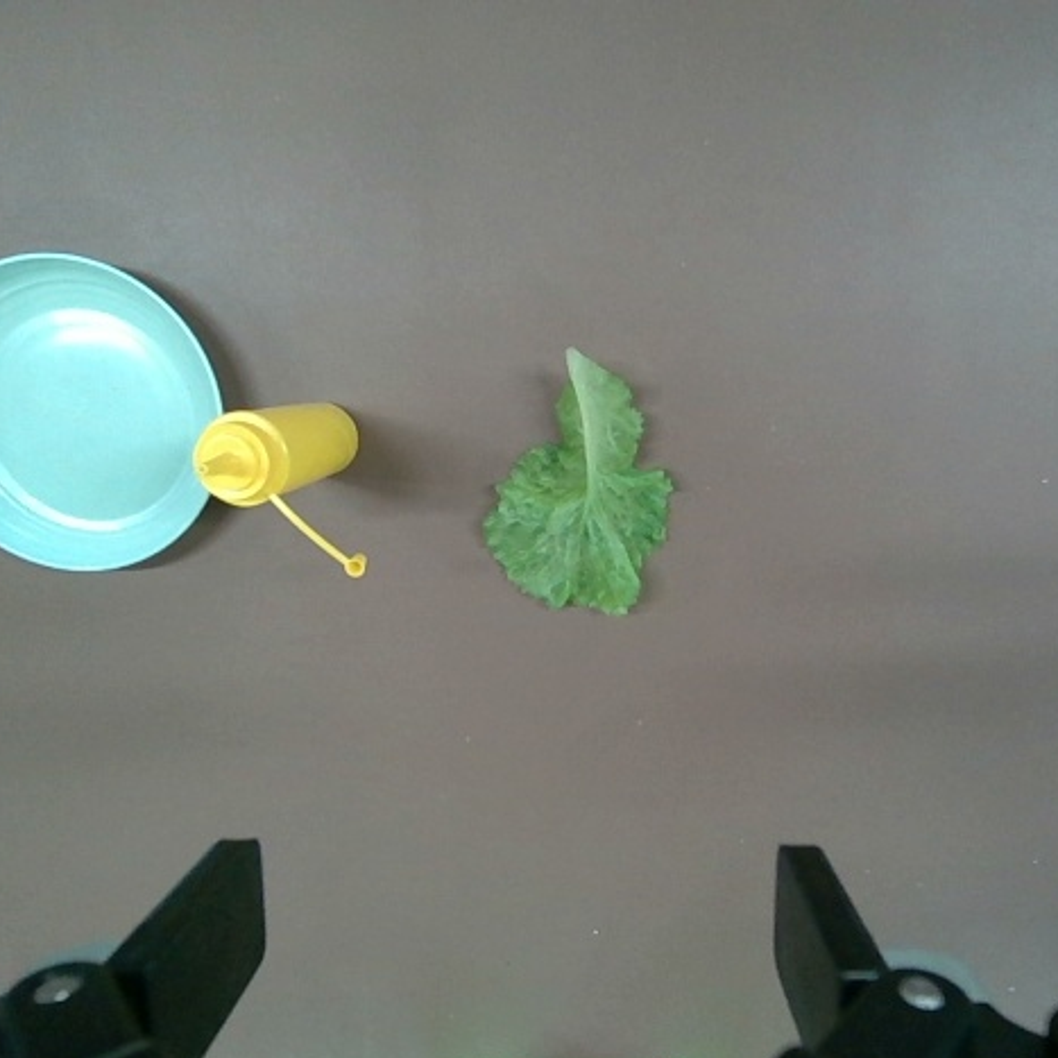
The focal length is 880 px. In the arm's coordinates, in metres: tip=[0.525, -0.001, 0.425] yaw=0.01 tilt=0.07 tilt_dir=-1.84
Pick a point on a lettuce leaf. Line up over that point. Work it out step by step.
Lettuce leaf: at (572, 531)
Spot straight below the gripper: (574, 523)
Gap right in the image ~ -0.001 m
Gap up in the image ~ -0.005 m
Image right, in the arm's axes = (cos(yaw), sin(yaw)) = (cos(0.01), sin(0.01)) = (1.000, 0.010)
Image up, in the arm's axes = (-sin(yaw), cos(yaw)) = (-0.010, 1.000)
Move = gap right * image right + gap up * image up = -0.001 * (1.000, 0.010) + (-0.005) * (-0.010, 1.000) = (-0.001, -0.005) m
Goal = tip + move = (0.525, -0.001) + (-0.001, -0.005) = (0.524, -0.006) m
Length of the move = sqrt((-0.001)**2 + (-0.005)**2) = 0.005 m
Lined up before the move (within 0.02 m)? 0.005 < 0.02, so yes
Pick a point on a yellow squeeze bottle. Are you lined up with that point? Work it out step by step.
Yellow squeeze bottle: at (259, 454)
Spot straight below the gripper: (574, 523)
Gap right in the image ~ -0.151 m
Gap up in the image ~ 0.058 m
Image right, in the arm's axes = (cos(yaw), sin(yaw)) = (cos(0.01), sin(0.01)) = (1.000, 0.010)
Image up, in the arm's axes = (-sin(yaw), cos(yaw)) = (-0.010, 1.000)
Move = gap right * image right + gap up * image up = -0.151 * (1.000, 0.010) + 0.058 * (-0.010, 1.000) = (-0.152, 0.056) m
Goal = tip + move = (0.525, -0.001) + (-0.152, 0.056) = (0.373, 0.055) m
Length of the move = sqrt((-0.152)**2 + 0.056**2) = 0.162 m
Lined up (within 0.02 m)? 0.162 >= 0.02, so no
